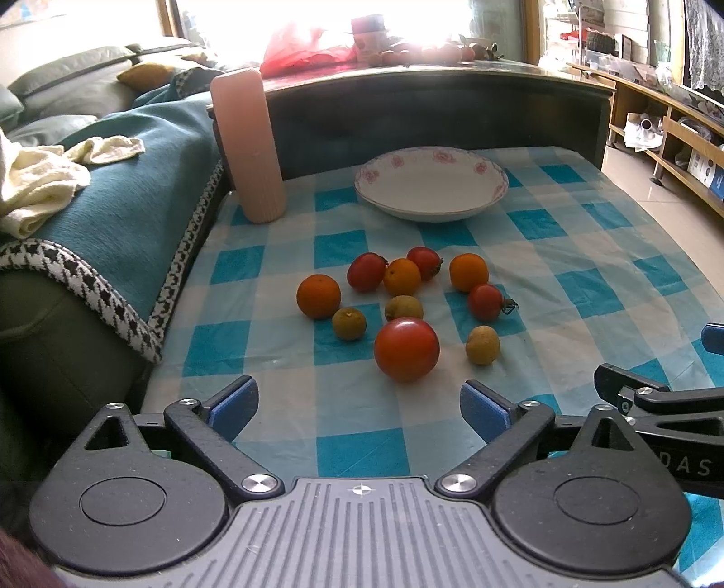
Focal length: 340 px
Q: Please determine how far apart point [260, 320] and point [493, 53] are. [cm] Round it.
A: 86 cm
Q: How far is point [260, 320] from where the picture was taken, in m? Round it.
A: 0.28 m
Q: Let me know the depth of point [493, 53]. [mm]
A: 638 mm
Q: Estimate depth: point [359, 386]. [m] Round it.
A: 0.23 m
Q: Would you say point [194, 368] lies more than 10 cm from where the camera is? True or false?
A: true
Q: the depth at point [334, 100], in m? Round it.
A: 0.39 m
